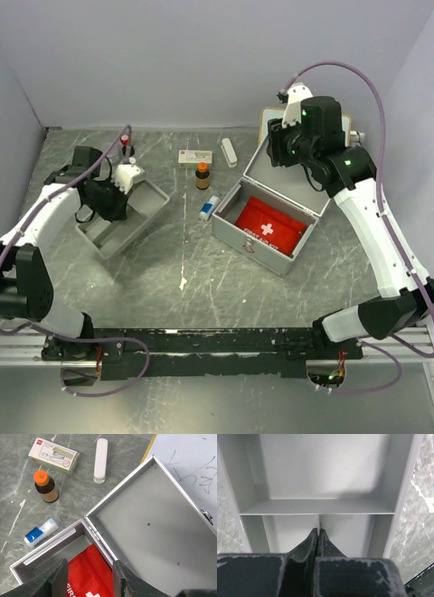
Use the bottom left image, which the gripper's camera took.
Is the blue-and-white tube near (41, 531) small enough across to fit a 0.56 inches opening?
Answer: No.
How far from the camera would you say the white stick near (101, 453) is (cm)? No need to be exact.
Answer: Approx. 49 centimeters.
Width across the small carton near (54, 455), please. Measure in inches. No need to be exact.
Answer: Approx. 2 inches.
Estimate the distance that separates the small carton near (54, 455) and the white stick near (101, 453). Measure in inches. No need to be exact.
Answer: Approx. 5 inches.
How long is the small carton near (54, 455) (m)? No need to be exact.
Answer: Approx. 0.12 meters.
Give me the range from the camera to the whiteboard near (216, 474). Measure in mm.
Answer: Approx. 417 millimeters.
